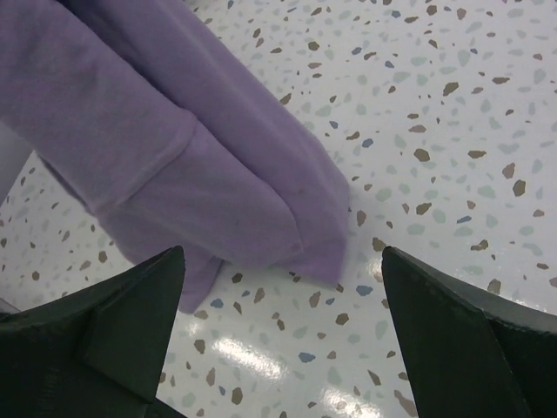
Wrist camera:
What is the distance between the camera and pixel [433, 325], in inches? Just the number.
4
I'd like to know which is nearer the camera: pixel [299, 219] or pixel [104, 357].
pixel [104, 357]
Next: pixel [385, 177] or pixel [92, 190], which is closer to the camera?
pixel [92, 190]
closest to cam between pixel [377, 228] and pixel [79, 388]?
pixel [79, 388]
